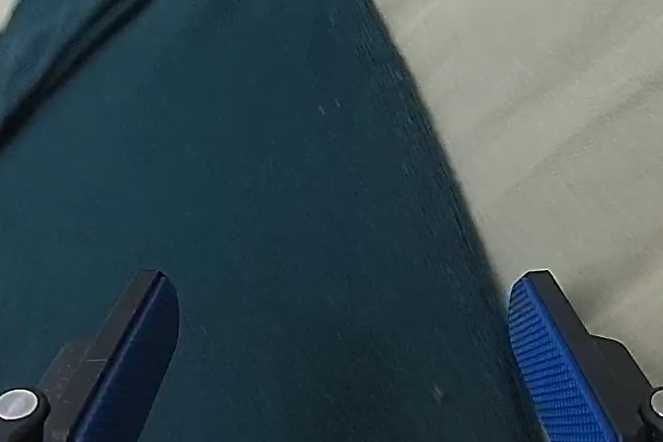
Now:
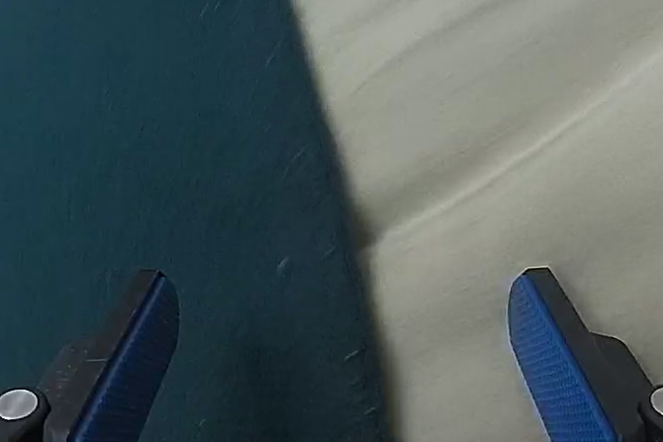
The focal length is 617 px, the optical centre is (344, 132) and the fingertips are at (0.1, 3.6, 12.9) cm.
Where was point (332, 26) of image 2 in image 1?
[473, 122]
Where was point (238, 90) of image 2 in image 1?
[370, 198]
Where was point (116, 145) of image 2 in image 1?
[228, 258]
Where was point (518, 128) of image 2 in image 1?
out of view
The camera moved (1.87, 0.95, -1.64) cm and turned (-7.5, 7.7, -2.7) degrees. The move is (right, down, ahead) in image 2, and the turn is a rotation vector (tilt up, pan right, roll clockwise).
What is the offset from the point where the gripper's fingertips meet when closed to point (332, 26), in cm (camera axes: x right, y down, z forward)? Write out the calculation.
In image 1: (473, 122)
Lens distortion: small
With the camera's turn undone = (473, 122) rotated by (7.5, -7.7, 2.7) degrees = (391, 46)
Shift in x = 391 − 332 = 59 px
Pixels from centre = 391 − 344 = 47 px
Depth = (focal length × move right − pixels from centre × move ahead) / shift = (617 × 1.87 − 47 × (-1.64)) / 59 = (1153.79 − (-77.08)) / 59 = 1230.87 / 59 = 20.9 cm
Right of the camera = (x − centre x) × depth / focal length = (332 − 344) × 20.9 / 617 = -0.4 cm
Down from the camera = (y − centre y) × depth / focal length = (26 − 132) × 20.9 / 617 = -3.6 cm
From the fingertips = (right, down, depth) − fingertips = (-0.4, -3.6, 20.9) − (0.1, 3.6, 12.9) = (-0.5, -7.2, 8.0) cm
Would the fingertips close on that exact spot? no
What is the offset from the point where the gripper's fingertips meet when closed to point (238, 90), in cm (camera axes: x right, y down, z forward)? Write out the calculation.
In image 1: (370, 198)
Lens distortion: small
With the camera's turn undone = (370, 198) rotated by (7.5, -7.7, 2.7) degrees = (286, 116)
Shift in x = 286 − 238 = 48 px
Pixels from centre = 286 − 344 = -58 px
Depth = (focal length × move right − pixels from centre × move ahead) / shift = (617 × 1.87 − (-58) × (-1.64)) / 48 = (1153.79 − 95.12) / 48 = 1058.67 / 48 = 22.1 cm
Right of the camera = (x − centre x) × depth / focal length = (238 − 344) × 22.1 / 617 = -3.8 cm
Down from the camera = (y − centre y) × depth / focal length = (90 − 132) × 22.1 / 617 = -1.5 cm
From the fingertips = (right, down, depth) − fingertips = (-3.8, -1.5, 22.1) − (0.1, 3.6, 12.9) = (-3.9, -5.1, 9.2) cm
Would the fingertips close on that exact spot? no
